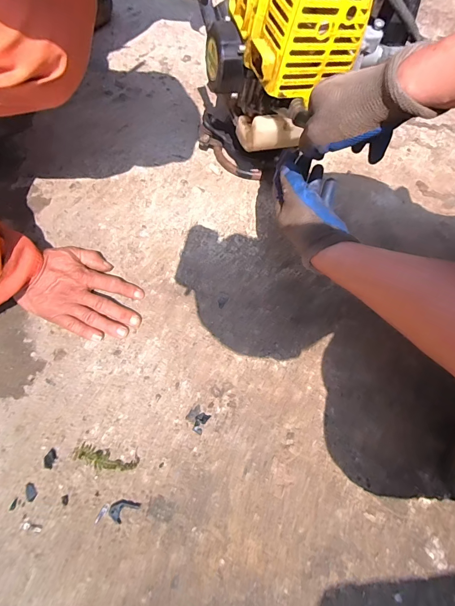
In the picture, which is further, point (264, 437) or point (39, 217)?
point (39, 217)

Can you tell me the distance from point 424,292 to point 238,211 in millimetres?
353

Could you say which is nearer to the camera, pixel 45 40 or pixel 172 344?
pixel 45 40

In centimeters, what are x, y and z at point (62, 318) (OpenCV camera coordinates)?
(-22.8, 2.2, 45.5)

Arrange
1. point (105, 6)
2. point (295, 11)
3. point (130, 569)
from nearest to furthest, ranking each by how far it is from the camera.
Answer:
point (295, 11), point (130, 569), point (105, 6)

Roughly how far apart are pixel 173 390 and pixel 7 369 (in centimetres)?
22.4

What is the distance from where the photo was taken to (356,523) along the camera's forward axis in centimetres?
40.1

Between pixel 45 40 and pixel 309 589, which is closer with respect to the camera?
pixel 45 40

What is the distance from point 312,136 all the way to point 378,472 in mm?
412

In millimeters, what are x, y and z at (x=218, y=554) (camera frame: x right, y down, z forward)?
(-10, 298, 389)

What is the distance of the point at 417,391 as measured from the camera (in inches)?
18.04

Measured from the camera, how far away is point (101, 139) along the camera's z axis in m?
0.599

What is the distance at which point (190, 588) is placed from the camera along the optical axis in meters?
0.375

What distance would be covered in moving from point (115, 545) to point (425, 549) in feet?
1.207

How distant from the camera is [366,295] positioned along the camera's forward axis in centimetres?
32.0

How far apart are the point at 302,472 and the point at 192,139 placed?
580 mm

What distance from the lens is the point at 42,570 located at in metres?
0.360

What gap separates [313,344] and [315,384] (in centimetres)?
5.9

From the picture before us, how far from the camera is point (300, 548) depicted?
39.1 centimetres

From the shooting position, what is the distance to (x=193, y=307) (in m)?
0.496

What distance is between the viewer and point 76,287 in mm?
459

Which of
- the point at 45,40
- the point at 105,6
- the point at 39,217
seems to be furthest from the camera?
the point at 105,6

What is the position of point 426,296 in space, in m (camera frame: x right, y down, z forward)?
(0.168, -0.005, 0.276)
